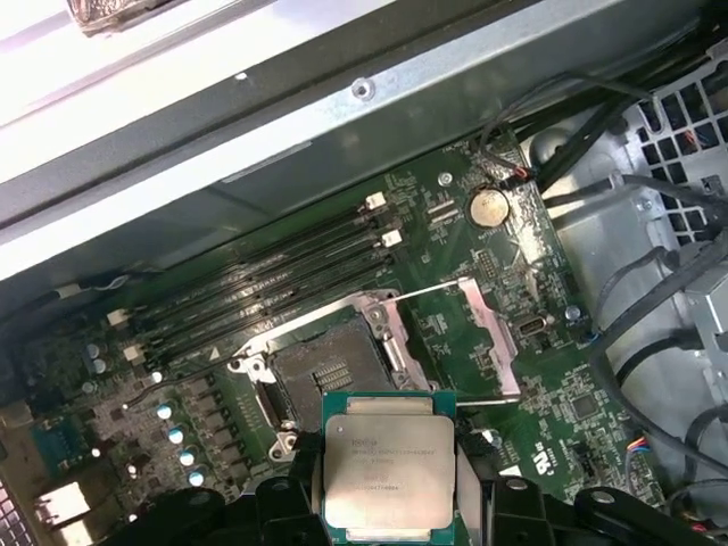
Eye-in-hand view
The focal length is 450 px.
The spot at <645, 338> lies at roughly 26.0 centimetres from the camera.
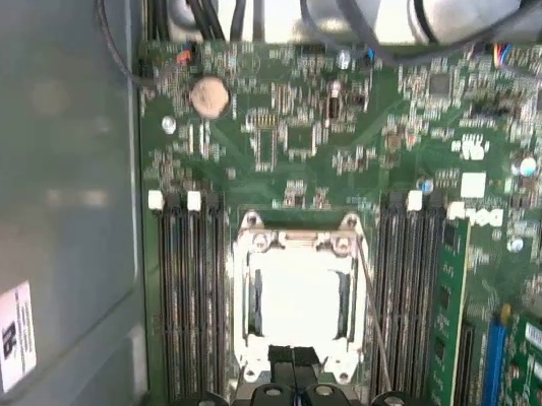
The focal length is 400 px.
The spot at <100, 295> lies at roughly 18.6 centimetres from the camera.
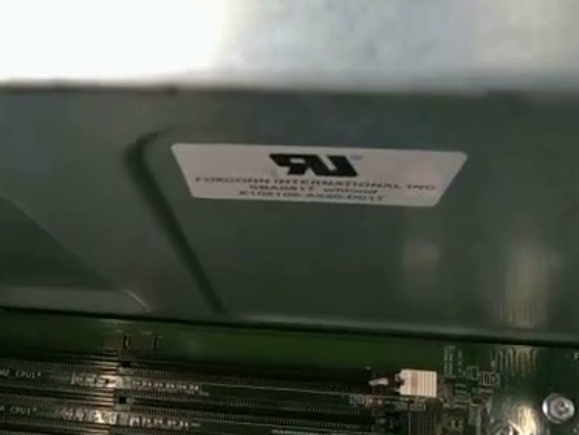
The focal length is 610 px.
The spot at <189, 390> lies at roughly 17.0 centimetres from the camera.
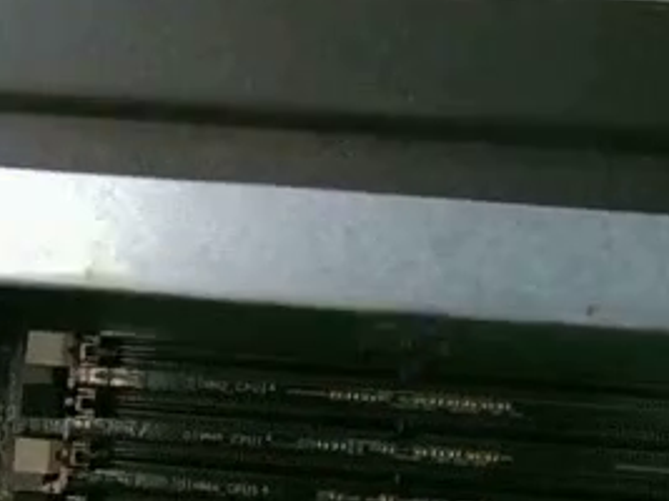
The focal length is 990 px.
The spot at <281, 241> lies at roughly 5.7 centimetres from the camera.
